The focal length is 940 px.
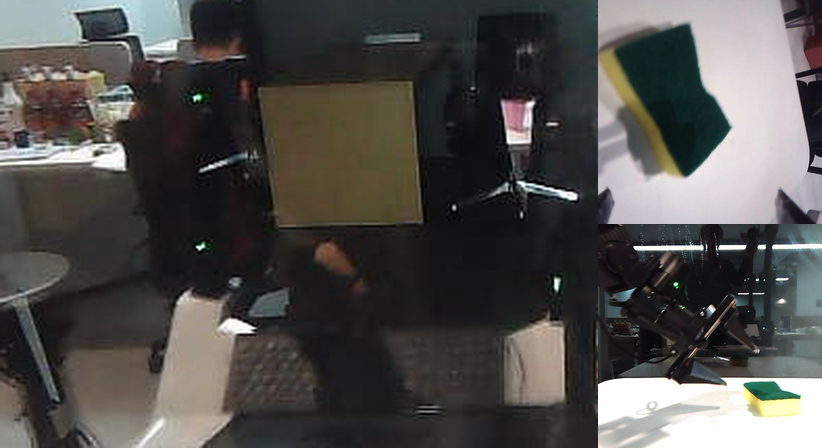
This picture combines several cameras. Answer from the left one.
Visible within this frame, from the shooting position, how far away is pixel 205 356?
5.176 feet

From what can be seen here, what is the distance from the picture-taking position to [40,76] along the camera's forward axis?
4.118 meters

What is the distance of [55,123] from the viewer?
410.6 centimetres

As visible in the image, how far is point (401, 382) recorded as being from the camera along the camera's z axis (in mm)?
1471

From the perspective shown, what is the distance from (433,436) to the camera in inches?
52.01

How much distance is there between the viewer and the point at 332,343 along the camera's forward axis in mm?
1544
